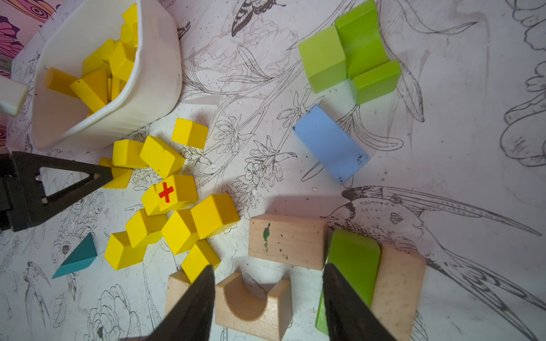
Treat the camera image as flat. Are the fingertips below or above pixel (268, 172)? Below.
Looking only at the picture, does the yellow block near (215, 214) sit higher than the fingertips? Yes.
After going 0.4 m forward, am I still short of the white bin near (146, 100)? No.
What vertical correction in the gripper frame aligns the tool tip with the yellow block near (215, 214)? Down: 0.026 m.
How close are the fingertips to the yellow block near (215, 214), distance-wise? Roughly 0.093 m.
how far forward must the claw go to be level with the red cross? Roughly 0.107 m.
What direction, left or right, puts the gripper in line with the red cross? Left.
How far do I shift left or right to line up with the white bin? Left: 0.136 m.
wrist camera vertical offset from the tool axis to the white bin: Up: 0.055 m.
